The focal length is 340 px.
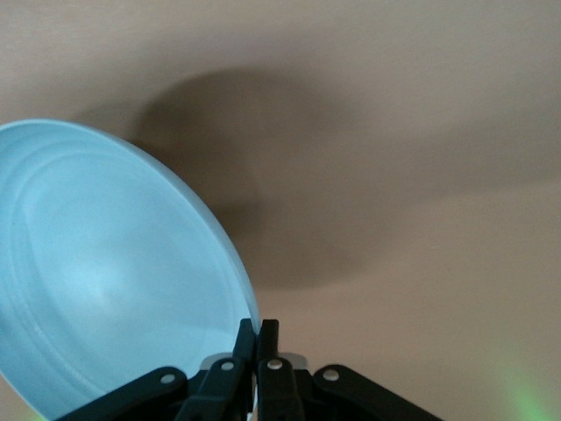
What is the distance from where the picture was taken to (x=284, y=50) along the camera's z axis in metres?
0.23

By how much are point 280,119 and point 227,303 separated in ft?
0.45

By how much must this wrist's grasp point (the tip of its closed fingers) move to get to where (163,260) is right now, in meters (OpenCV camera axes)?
(-0.055, -0.033, 0.023)

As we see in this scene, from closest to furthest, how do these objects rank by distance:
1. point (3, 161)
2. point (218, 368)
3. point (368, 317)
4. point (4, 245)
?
point (218, 368)
point (3, 161)
point (4, 245)
point (368, 317)

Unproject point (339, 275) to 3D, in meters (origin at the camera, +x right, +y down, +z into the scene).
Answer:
(0.050, 0.056, 0.299)

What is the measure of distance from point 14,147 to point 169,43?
0.12m

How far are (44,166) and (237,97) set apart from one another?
12.8 centimetres

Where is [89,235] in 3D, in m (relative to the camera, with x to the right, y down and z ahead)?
(-0.110, 0.013, 0.192)

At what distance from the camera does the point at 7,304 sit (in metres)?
0.20

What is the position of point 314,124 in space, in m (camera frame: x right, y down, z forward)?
(0.023, -0.063, 0.247)

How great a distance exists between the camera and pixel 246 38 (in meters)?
0.22

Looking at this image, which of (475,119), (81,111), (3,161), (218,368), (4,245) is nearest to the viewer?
(218,368)

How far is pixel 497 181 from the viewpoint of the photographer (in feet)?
0.81

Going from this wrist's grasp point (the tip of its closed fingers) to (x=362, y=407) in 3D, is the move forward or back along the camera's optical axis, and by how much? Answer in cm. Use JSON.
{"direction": "back", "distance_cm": 7.1}

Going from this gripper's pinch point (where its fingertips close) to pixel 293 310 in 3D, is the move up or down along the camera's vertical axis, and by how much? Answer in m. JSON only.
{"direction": "down", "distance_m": 0.036}

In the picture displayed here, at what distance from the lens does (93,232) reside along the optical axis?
0.19m

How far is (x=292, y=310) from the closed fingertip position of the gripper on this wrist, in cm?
16.7

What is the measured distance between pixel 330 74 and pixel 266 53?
0.148 feet

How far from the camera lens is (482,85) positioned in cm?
22.3

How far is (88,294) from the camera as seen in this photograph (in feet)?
0.68

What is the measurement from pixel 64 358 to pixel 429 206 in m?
0.28

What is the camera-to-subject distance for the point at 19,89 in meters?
0.25

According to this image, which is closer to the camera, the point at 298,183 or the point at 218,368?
the point at 218,368

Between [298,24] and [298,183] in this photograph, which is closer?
[298,24]

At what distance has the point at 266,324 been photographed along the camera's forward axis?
15.0cm

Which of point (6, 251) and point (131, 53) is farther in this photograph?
point (131, 53)

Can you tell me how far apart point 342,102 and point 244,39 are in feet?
0.26
